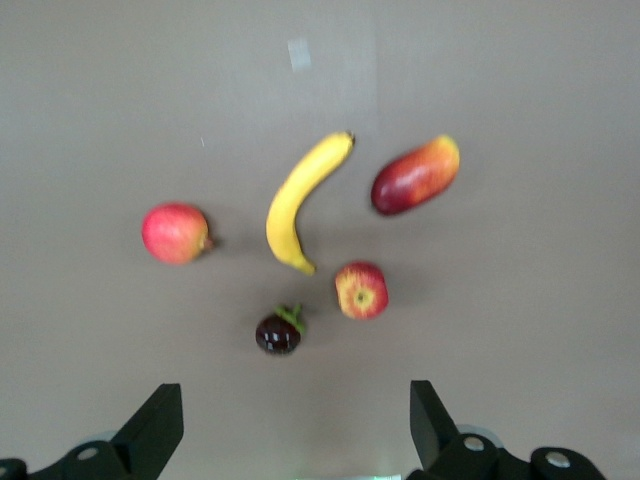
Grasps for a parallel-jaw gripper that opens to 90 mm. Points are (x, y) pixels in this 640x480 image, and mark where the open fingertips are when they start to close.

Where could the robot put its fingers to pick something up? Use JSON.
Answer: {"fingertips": [[156, 201], [197, 262]]}

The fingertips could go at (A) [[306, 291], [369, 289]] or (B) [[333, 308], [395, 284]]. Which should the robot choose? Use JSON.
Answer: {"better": "B", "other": "finger_hits_object"}

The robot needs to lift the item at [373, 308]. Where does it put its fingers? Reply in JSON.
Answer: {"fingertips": [[330, 294], [392, 281]]}

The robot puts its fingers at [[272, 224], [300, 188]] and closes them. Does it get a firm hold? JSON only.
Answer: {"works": false, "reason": "too_narrow"}

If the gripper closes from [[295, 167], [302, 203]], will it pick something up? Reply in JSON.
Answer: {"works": false, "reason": "too_narrow"}

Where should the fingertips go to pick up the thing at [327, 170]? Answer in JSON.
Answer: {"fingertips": [[270, 188], [313, 201]]}

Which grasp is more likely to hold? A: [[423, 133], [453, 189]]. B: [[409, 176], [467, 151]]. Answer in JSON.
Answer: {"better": "A", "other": "finger_hits_object"}

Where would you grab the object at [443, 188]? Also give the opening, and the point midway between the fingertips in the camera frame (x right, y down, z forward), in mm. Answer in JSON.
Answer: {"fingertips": [[398, 147], [427, 206]], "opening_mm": 83, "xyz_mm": [111, -82, 477]}

